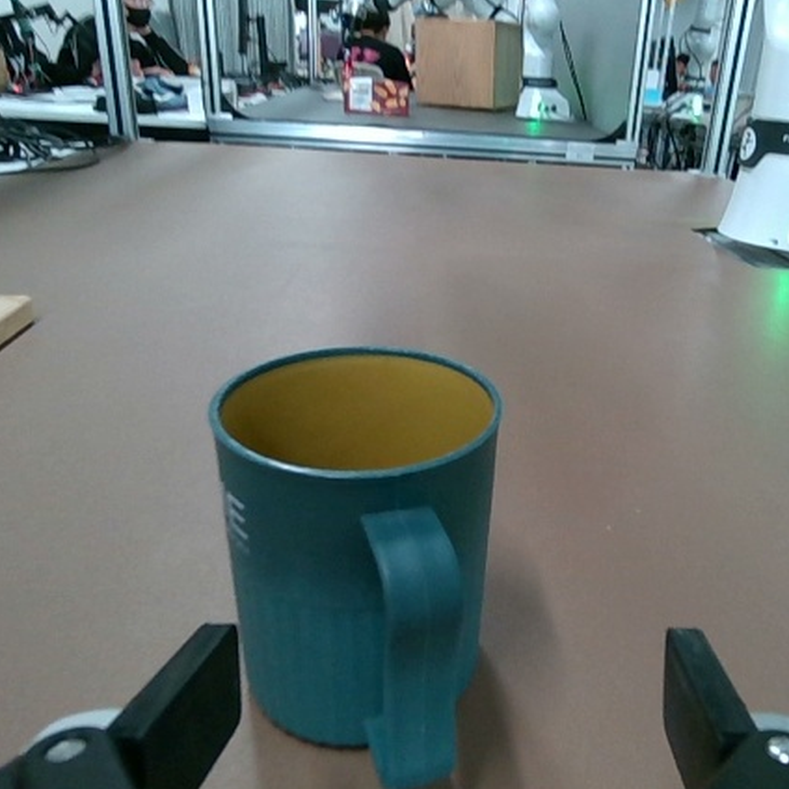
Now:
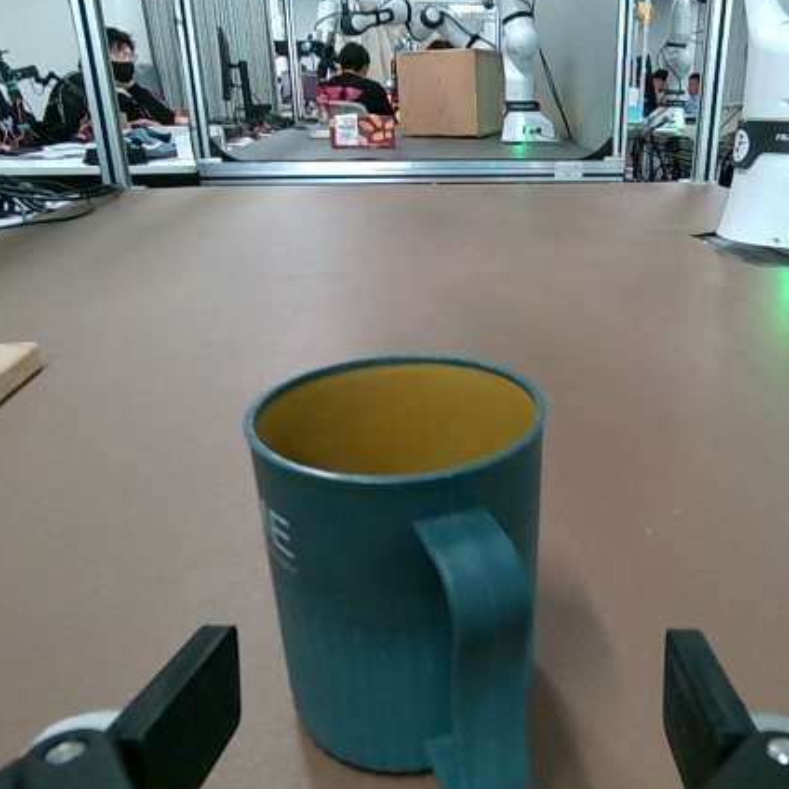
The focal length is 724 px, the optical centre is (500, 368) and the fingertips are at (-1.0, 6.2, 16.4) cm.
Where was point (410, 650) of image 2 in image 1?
[353, 634]
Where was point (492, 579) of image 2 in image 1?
[427, 576]
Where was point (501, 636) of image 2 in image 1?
[432, 629]
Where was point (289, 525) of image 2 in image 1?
[244, 509]
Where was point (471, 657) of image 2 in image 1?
[403, 647]
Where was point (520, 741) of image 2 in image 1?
[448, 726]
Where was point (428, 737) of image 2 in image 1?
[367, 716]
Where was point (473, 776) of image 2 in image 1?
[402, 755]
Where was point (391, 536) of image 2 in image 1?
[339, 528]
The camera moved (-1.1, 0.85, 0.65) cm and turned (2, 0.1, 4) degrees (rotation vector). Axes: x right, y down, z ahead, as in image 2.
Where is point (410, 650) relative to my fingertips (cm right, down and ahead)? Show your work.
In image 1: (353, 634)
Lens distortion: small
With the camera's turn undone = (353, 634) rotated by (-2, -0.1, -4) degrees = (370, 673)
Parallax in x = 370 - 410 = -40 px
Pixels from centre = 370 - 500 = -130 px
Depth = (focal length · move right - pixels from centre · move ahead) / parallax = (724 · (-1.1) - (-130) · 0.65) / (-40) = (-796.4 - (-84.5)) / (-40) = -711.9 / (-40) = 17.8 cm
Right of the camera = (x - centre x) · depth / focal length = (410 - 500) · 17.8 / 724 = -2.2 cm
Down from the camera = (y - centre y) · depth / focal length = (650 - 368) · 17.8 / 724 = 6.9 cm
From the fingertips = (right, down, depth) - fingertips = (-2.2, 6.9, 17.8) - (-1.0, 6.2, 16.4) = (-1.2, 0.7, 1.4) cm
Would the fingertips close on that exact spot? maybe
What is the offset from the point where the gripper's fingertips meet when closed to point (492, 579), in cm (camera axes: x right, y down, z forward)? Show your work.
In image 1: (427, 576)
Lens distortion: small
With the camera's turn undone = (427, 576) rotated by (-2, -0.1, -4) degrees = (441, 608)
Parallax in x = 441 - 492 = -51 px
Pixels from centre = 441 - 500 = -59 px
Depth = (focal length · move right - pixels from centre · move ahead) / parallax = (724 · (-1.1) - (-59) · 0.65) / (-51) = (-796.4 - (-38.35)) / (-51) = -758.05 / (-51) = 14.9 cm
Right of the camera = (x - centre x) · depth / focal length = (492 - 500) · 14.9 / 724 = -0.2 cm
Down from the camera = (y - centre y) · depth / focal length = (579 - 368) · 14.9 / 724 = 4.3 cm
From the fingertips = (right, down, depth) - fingertips = (-0.2, 4.3, 14.9) - (-1.0, 6.2, 16.4) = (0.8, -1.9, -1.5) cm
Would the fingertips close on that exact spot? no
